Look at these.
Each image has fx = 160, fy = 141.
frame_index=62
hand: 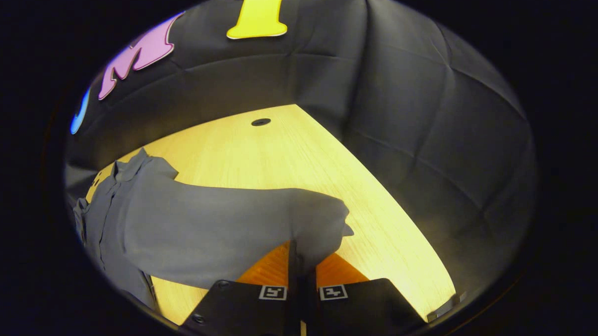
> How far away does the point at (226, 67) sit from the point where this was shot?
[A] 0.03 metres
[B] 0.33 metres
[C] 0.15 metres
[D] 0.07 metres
[B] 0.33 metres
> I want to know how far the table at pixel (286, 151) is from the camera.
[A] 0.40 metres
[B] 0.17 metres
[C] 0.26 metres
[C] 0.26 metres
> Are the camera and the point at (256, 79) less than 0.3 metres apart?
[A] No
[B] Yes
[A] No
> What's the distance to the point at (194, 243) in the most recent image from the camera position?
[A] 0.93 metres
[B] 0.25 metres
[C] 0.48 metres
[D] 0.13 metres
[D] 0.13 metres
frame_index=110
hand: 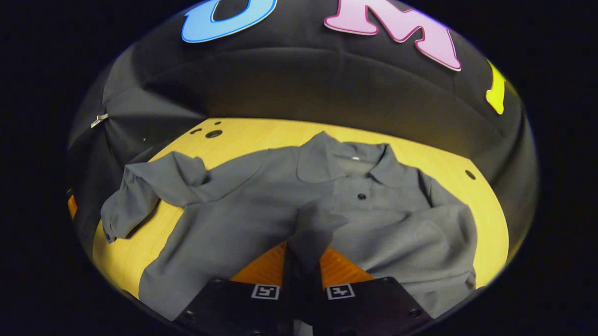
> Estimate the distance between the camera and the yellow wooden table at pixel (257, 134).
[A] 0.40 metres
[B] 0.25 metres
[A] 0.40 metres
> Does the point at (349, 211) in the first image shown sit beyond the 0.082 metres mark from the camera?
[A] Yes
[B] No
[A] Yes
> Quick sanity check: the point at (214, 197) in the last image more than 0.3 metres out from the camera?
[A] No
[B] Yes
[A] No
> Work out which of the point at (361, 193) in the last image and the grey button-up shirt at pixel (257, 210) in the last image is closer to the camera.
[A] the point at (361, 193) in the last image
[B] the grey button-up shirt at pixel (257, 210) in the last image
[B] the grey button-up shirt at pixel (257, 210) in the last image
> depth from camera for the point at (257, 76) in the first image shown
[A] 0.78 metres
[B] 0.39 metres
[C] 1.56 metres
[B] 0.39 metres
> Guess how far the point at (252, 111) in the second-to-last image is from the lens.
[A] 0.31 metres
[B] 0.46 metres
[B] 0.46 metres
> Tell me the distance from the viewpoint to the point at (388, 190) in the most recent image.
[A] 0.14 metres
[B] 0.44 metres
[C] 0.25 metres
[C] 0.25 metres
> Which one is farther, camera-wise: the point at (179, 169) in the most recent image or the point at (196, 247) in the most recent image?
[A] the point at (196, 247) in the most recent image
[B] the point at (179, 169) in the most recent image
[B] the point at (179, 169) in the most recent image
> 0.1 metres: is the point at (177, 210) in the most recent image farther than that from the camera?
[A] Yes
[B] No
[A] Yes
